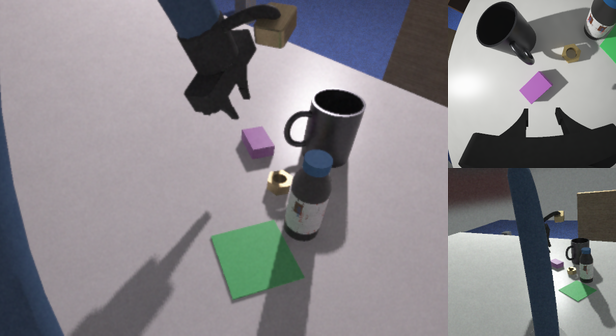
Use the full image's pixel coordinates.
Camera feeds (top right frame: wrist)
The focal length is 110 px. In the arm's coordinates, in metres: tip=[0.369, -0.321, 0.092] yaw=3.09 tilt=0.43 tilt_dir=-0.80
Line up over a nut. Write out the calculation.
Nut: at (571, 47)
Spot straight below the gripper: (550, 96)
Offset right in the picture ~ 0.042 m
Offset up in the picture ~ 0.093 m
Picture right, in the arm's axes = (cos(yaw), sin(yaw)) = (cos(3.09), sin(3.09)) = (-0.999, 0.052)
Picture up, in the arm's axes = (-sin(yaw), cos(yaw)) = (-0.052, -0.999)
Move = offset right * picture right + offset up * picture up = 0.042 * (-0.999, 0.052) + 0.093 * (-0.052, -0.999) = (-0.047, -0.091) m
Goal = tip + move = (0.369, -0.321) + (-0.047, -0.091) = (0.322, -0.412) m
Distance to move = sqrt((-0.047)**2 + (-0.091)**2) = 0.102 m
Lined up before moving (within 0.02 m)? 0.102 >= 0.02, so no
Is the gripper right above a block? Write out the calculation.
Block: at (536, 87)
Spot straight below the gripper: (550, 96)
Offset right in the picture ~ -0.025 m
Offset up in the picture ~ 0.021 m
Picture right, in the arm's axes = (cos(yaw), sin(yaw)) = (cos(3.09), sin(3.09)) = (-0.999, 0.052)
Picture up, in the arm's axes = (-sin(yaw), cos(yaw)) = (-0.052, -0.999)
Move = offset right * picture right + offset up * picture up = -0.025 * (-0.999, 0.052) + 0.021 * (-0.052, -0.999) = (0.024, -0.022) m
Goal = tip + move = (0.369, -0.321) + (0.024, -0.022) = (0.393, -0.343) m
Distance to move = sqrt(0.024**2 + (-0.022)**2) = 0.033 m
Lined up (within 0.02 m)? 0.033 >= 0.02, so no
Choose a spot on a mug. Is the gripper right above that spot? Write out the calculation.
Mug: at (501, 27)
Spot straight below the gripper: (550, 96)
Offset right in the picture ~ -0.094 m
Offset up in the picture ~ 0.143 m
Picture right, in the arm's axes = (cos(yaw), sin(yaw)) = (cos(3.09), sin(3.09)) = (-0.999, 0.052)
Picture up, in the arm's axes = (-sin(yaw), cos(yaw)) = (-0.052, -0.999)
Move = offset right * picture right + offset up * picture up = -0.094 * (-0.999, 0.052) + 0.143 * (-0.052, -0.999) = (0.086, -0.148) m
Goal = tip + move = (0.369, -0.321) + (0.086, -0.148) = (0.455, -0.469) m
Distance to move = sqrt(0.086**2 + (-0.148)**2) = 0.171 m
Lined up (within 0.02 m)? 0.171 >= 0.02, so no
